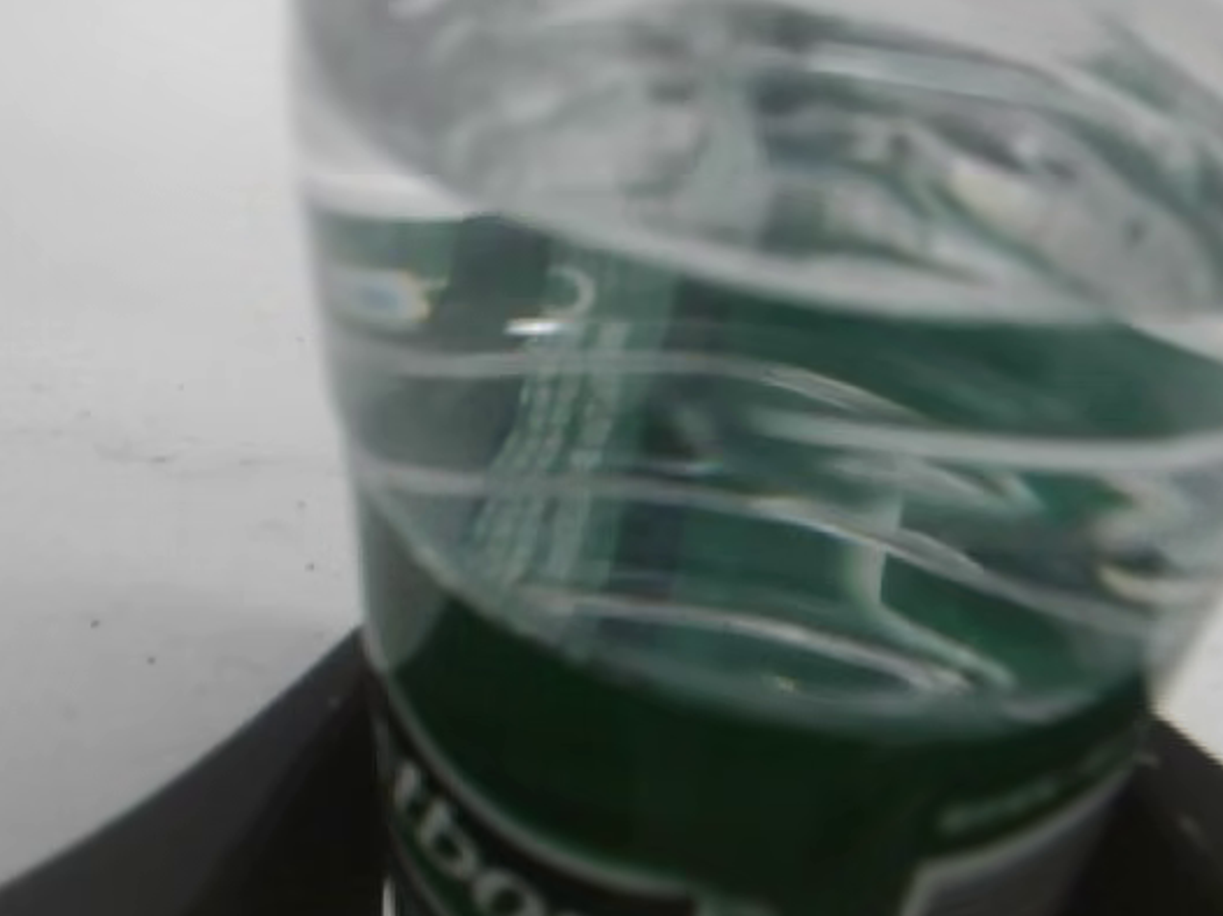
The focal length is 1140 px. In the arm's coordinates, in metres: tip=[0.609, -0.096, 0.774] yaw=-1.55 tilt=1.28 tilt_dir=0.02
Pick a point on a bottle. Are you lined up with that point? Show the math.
Bottle: pixel (849, 296)
Spot straight below the gripper: (703, 862)
Offset right in the picture: about 0.034 m
Offset up in the picture: about 0.144 m
Picture right, in the arm's axes = (cos(yaw), sin(yaw)) = (cos(-1.55), sin(-1.55)) = (0.021, -1.000)
Picture up, in the arm's axes = (-sin(yaw), cos(yaw)) = (1.000, 0.021)
Move = offset right * picture right + offset up * picture up = 0.034 * (0.021, -1.000) + 0.144 * (1.000, 0.021) = (0.145, -0.031) m
Goal = tip + move = (0.609, -0.096) + (0.145, -0.031) = (0.754, -0.127) m
Length of the move = sqrt(0.145^2 + (-0.031)^2) = 0.148 m
Lined up (within 0.02 m)? 0.148 >= 0.02, so no
